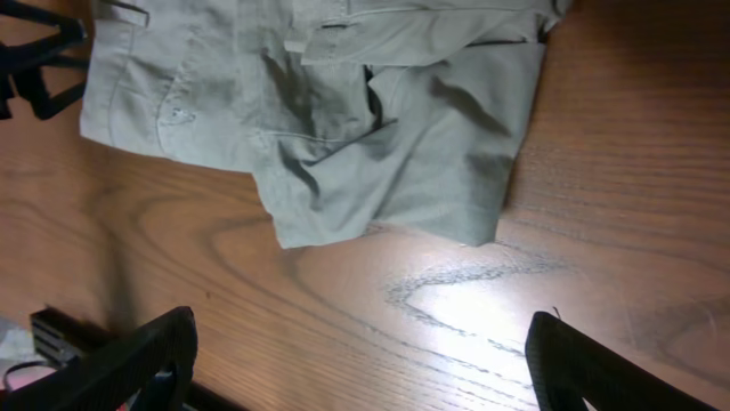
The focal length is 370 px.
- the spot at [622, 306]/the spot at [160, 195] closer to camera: The spot at [622, 306]
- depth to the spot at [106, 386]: 6.3 cm
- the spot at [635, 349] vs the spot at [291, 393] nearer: The spot at [635, 349]
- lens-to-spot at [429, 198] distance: 18.6 cm
